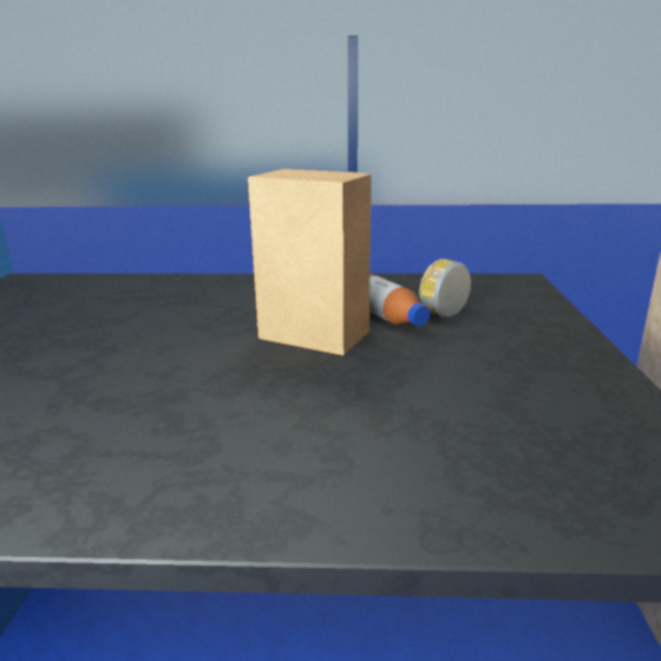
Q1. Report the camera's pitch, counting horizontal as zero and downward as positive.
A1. 22 deg

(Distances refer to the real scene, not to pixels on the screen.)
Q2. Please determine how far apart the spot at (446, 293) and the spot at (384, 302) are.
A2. 9.5 cm

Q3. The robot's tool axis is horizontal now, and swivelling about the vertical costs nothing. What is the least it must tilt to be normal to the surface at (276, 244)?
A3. 0 deg

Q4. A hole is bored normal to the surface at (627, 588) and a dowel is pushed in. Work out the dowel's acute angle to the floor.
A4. 0 deg

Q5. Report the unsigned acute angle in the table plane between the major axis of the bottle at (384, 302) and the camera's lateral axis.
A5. 58 deg

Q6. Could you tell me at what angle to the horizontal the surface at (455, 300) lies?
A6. 90 deg

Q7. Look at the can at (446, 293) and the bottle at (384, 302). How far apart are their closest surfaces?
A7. 0.8 cm

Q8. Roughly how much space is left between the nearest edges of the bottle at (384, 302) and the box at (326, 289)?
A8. 3.0 cm

